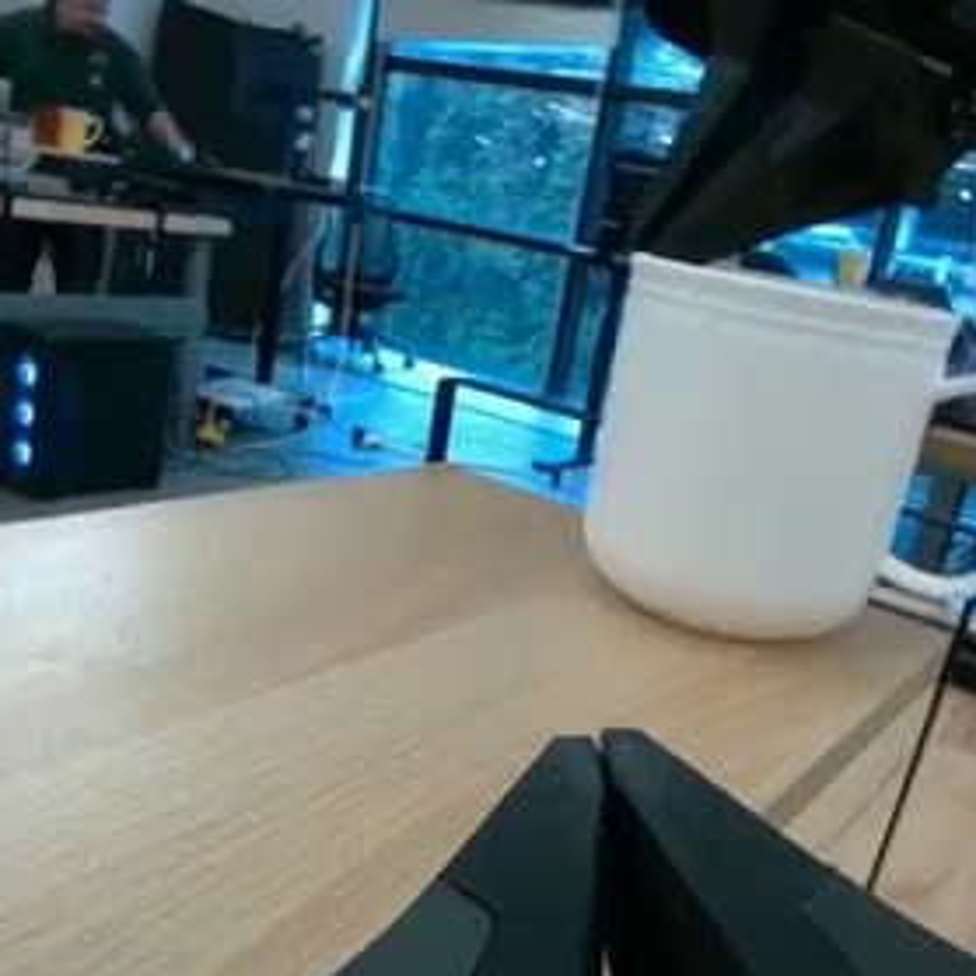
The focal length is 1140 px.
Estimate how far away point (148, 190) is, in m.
3.49
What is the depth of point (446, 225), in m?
4.83
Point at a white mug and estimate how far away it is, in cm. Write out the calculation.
Position in the image: (774, 397)
Endpoints: (800, 639), (863, 291)
Size in the image = √((863 - 800)² + (639 - 291)²) = 354 px
Real size ≈ 8.6 cm
Distance = focal length × real size / size in the image = 1140 × 8.6 / 354 = 27.7 cm
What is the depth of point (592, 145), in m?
4.58
